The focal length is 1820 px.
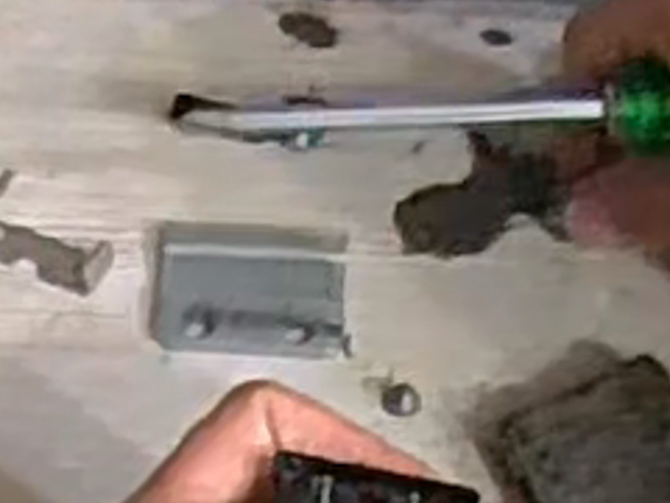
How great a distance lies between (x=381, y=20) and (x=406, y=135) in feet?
0.147

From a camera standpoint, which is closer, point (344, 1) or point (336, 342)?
point (336, 342)

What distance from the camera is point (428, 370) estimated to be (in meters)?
0.440

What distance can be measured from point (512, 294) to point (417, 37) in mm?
92

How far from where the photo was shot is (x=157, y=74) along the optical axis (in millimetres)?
500

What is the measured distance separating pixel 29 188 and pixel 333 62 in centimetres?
9.2

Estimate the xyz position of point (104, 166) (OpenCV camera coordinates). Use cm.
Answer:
(-6.0, -2.2, 47.3)

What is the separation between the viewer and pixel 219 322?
0.442m

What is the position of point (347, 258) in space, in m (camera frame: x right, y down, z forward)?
(0.003, 0.002, 0.459)

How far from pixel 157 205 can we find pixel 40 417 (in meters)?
0.068

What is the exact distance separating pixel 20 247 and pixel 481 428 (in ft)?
0.408

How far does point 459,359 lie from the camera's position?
1.451ft

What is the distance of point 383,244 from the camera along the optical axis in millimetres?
464

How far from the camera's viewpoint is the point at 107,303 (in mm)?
446

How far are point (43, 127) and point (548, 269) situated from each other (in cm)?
13.8

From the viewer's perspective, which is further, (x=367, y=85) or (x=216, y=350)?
(x=367, y=85)

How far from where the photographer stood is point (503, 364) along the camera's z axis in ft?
1.452

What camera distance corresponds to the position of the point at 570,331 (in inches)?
17.72

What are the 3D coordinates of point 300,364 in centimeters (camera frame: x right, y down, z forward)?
(-0.8, 2.7, 43.6)

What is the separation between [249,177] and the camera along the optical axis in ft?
1.549

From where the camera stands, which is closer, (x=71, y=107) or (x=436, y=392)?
(x=436, y=392)
